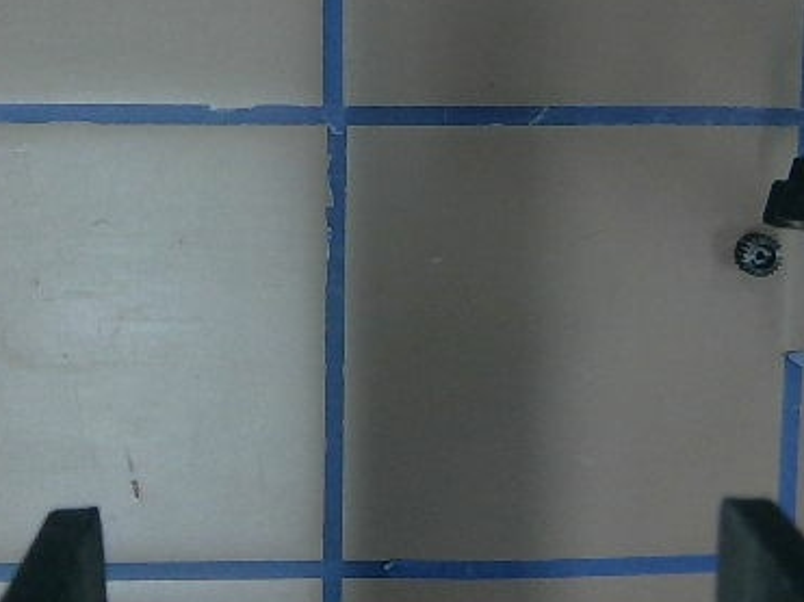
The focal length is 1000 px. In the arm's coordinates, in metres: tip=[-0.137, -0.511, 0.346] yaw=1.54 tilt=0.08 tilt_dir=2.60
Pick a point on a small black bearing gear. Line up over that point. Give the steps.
Small black bearing gear: at (757, 247)
Spot straight below the gripper: (330, 245)
Error right in the picture ~ 0.218 m
Error up in the picture ~ -0.005 m
Picture right, in the arm's axes = (cos(yaw), sin(yaw)) = (cos(1.54), sin(1.54)) = (0.031, 1.000)
Picture up, in the arm's axes = (-sin(yaw), cos(yaw)) = (-1.000, 0.031)
Move = error right * picture right + error up * picture up = 0.218 * (0.031, 1.000) + (-0.005) * (-1.000, 0.031) = (0.012, 0.218) m
Goal = tip + move = (-0.137, -0.511) + (0.012, 0.218) = (-0.125, -0.293) m
Length of the move = sqrt(0.012**2 + 0.218**2) = 0.218 m
Lined up before moving (within 0.02 m)? 0.218 >= 0.02, so no
